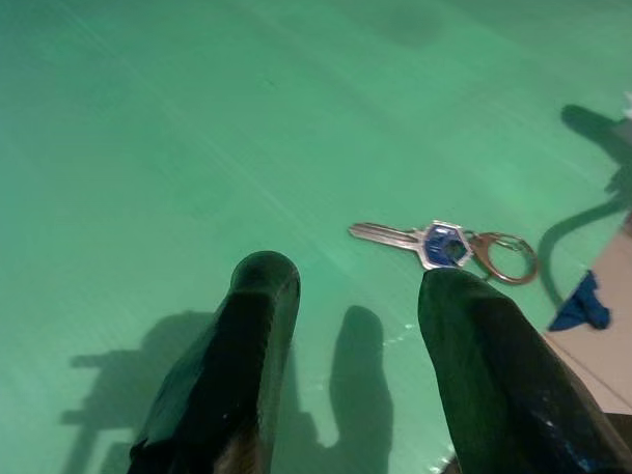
Prompt: Point (48, 382) vs point (554, 98): is the first one farther from the camera? Answer yes or no.
Response: No

Prompt: What is the distance between the camera and the key at (424, 242)? Tell me briefly.
Response: The camera depth at the key at (424, 242) is 18.0 cm.

Prompt: What depth does the camera see point (132, 324) at? Tell me briefly.
Response: Looking through the camera, point (132, 324) is about 16.0 cm away.

Prompt: does the camera sit more than 10 cm from point (345, 270)
Answer yes or no.
Response: Yes

Prompt: Given 38 cm, is point (447, 255) nearer the camera than that? Answer yes or no.
Response: Yes

